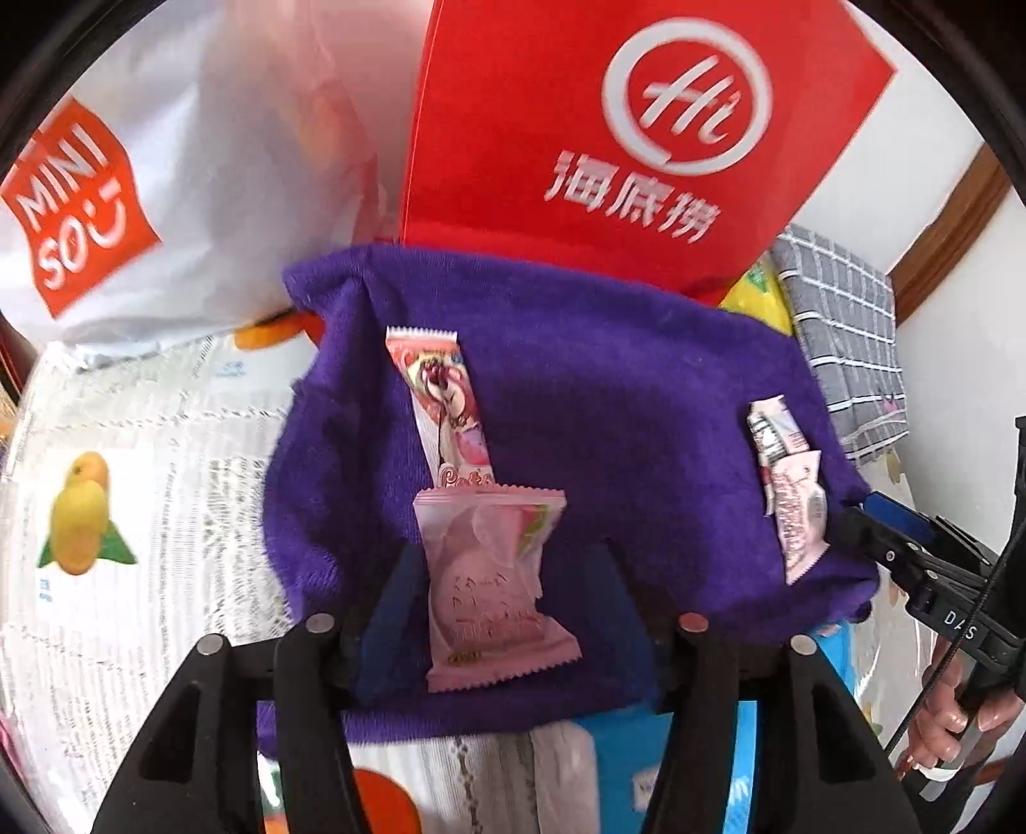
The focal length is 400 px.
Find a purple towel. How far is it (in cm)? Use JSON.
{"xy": [614, 392], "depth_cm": 21.1}
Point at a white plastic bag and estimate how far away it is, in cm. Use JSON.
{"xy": [233, 166], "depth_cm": 8.9}
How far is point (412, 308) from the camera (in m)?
0.187
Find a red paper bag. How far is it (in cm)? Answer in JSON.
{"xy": [649, 140], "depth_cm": 12.9}
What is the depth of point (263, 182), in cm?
10.7
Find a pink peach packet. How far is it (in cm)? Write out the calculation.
Position in the image: (486, 531)
Opposite edges: (414, 510), (561, 492)
Size in the image = √((561 − 414)² + (510 − 492)²) = 148 px
Physical size ≈ 5.2 cm
Distance from the camera = focal length × physical size / size in the image = 400 × 5.2 / 148 = 14.1 cm
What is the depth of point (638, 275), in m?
0.210
